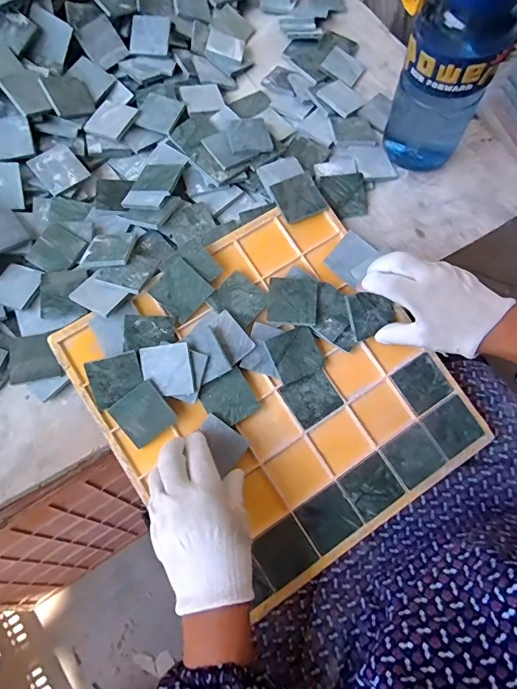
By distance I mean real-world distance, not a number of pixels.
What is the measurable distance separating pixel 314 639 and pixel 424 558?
0.12 metres

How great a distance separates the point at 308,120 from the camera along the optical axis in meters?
0.53

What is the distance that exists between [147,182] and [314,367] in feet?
0.93

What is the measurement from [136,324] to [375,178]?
12.62 inches

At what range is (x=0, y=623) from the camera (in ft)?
2.52

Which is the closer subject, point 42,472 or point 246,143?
point 42,472

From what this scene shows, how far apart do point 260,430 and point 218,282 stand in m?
0.16

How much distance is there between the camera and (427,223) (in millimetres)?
491

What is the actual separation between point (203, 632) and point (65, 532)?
44.1 centimetres

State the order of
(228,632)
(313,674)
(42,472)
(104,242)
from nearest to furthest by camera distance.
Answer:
(228,632) → (313,674) → (42,472) → (104,242)

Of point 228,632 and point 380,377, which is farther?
point 380,377

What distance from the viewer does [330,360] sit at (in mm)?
445

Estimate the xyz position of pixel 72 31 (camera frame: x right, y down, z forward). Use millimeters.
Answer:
(-223, -376, 513)

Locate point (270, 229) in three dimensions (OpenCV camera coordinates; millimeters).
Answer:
(13, -125, 467)

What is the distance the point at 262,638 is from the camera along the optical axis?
1.275 ft

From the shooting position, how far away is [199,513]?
331mm

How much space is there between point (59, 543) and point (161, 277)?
49.3cm

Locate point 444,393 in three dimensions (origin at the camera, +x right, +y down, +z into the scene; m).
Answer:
(0.191, 0.051, 0.439)

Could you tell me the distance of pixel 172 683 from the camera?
0.30m

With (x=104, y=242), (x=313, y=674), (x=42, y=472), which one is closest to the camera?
(x=313, y=674)

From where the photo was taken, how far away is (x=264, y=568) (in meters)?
0.41

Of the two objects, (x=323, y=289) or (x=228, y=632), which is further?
(x=323, y=289)

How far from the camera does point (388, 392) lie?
0.44 meters
